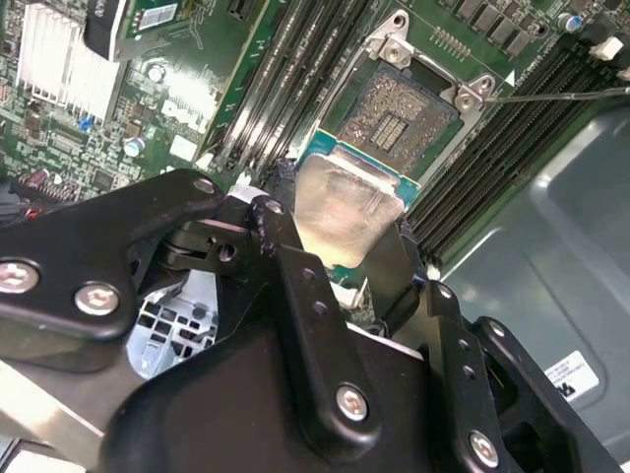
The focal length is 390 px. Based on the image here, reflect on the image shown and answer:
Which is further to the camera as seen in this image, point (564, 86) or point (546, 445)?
point (564, 86)

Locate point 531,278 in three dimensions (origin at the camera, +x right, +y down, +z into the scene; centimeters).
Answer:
(11.5, 2.3, 20.4)

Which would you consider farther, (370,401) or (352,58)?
(352,58)

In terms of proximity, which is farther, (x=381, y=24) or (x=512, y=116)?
(x=512, y=116)

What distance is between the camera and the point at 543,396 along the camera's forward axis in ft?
0.302

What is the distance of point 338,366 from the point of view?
0.067m

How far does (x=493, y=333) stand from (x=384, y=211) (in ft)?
0.190

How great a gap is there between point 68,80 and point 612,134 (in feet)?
0.921

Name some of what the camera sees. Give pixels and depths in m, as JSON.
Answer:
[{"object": "open socket", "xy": [399, 118], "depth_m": 0.207}, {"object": "wall sticker", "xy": [572, 375], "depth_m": 0.163}, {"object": "case wall", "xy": [550, 247], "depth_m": 0.202}]

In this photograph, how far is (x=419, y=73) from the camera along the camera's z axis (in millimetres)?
196

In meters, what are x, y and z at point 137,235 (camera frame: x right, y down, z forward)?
(-0.035, 0.000, 0.078)

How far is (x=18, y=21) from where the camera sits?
18.7 cm

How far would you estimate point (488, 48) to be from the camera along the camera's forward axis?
19.0cm

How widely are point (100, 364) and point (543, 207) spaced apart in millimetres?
229

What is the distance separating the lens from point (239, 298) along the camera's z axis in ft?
0.340

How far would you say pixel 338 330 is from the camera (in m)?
0.076

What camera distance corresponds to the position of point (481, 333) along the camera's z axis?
11.0 centimetres

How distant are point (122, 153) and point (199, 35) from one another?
8.3cm
